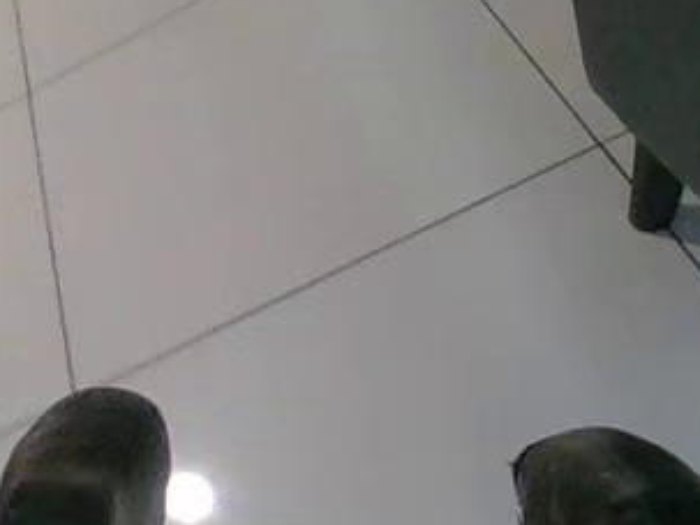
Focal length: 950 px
The spot at (x=47, y=137) sits 124.5 cm from the camera.
Along the optical axis, the spot at (x=197, y=278) is offset behind the spot at (x=659, y=306) by 17.9 cm.
Measured from the camera, the spot at (x=403, y=373) is 83.4 cm away.
